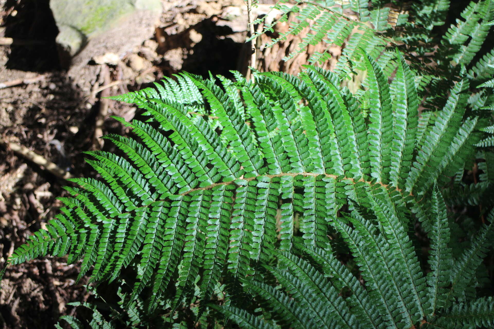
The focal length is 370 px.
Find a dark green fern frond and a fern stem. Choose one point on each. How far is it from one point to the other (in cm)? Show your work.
Dark green fern frond: at (261, 185), depth ~ 46.7 cm
Fern stem: at (288, 174), depth ~ 47.6 cm
Difference across the image ~ 3.8 cm
Depth difference = 47.6 - 46.7 = 0.9 cm
Distance = sqrt(difference across the image**2 + depth difference**2) = sqrt(3.8**2 + 0.9**2) = 3.9 cm
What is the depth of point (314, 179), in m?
0.472
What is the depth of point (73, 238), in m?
0.448
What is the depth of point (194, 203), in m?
0.461
